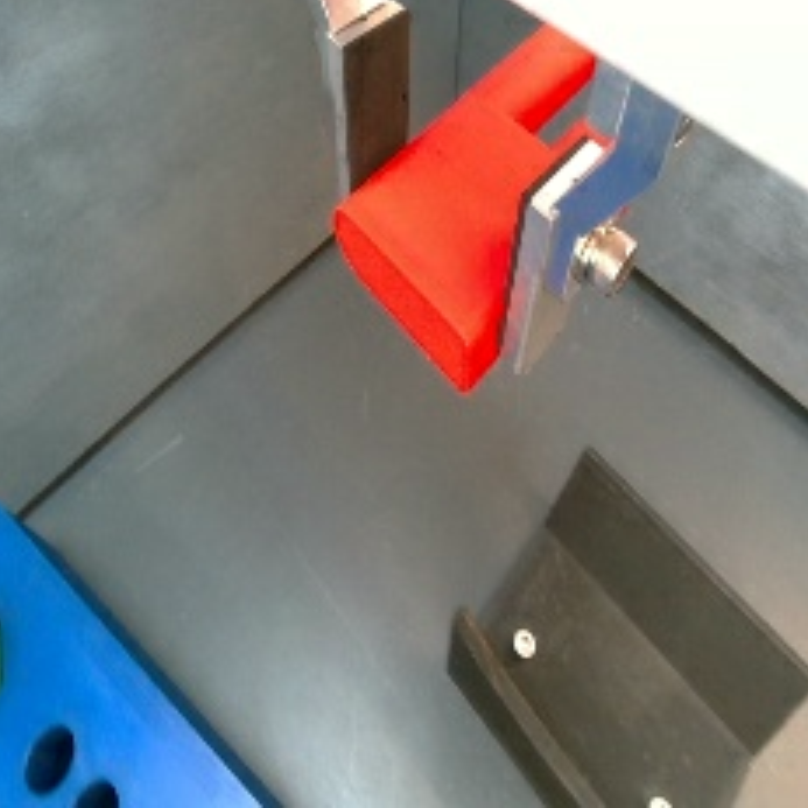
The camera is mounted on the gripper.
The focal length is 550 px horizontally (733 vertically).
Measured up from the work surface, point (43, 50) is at 119mm.
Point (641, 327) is 0mm above the work surface.
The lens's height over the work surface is 289mm.
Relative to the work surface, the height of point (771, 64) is 251mm.
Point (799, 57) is 252mm above the work surface.
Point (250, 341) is 0mm above the work surface.
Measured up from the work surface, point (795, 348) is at 23mm.
